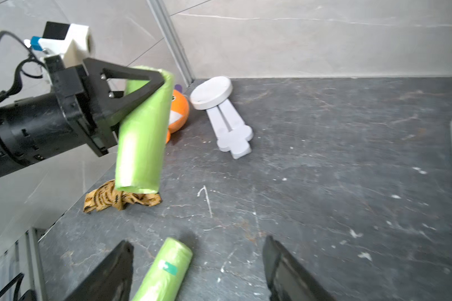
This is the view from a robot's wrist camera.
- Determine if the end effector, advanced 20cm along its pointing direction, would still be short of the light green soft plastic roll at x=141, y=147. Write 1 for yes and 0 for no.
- 0
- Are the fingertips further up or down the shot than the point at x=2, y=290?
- up
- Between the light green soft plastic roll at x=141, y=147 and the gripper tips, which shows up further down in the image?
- the gripper tips
